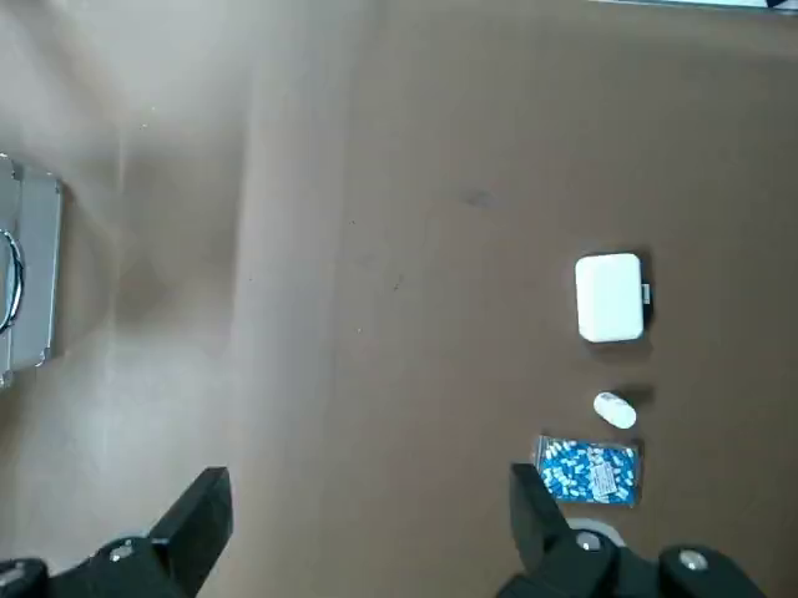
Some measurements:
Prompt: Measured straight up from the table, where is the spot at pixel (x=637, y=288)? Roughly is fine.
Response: Its height is 35 mm.

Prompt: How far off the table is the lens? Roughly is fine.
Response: It's 636 mm up.

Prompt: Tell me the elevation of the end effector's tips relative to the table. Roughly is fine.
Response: The tips are 484 mm up.

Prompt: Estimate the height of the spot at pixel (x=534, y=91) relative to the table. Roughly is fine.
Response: It's 0 mm up.

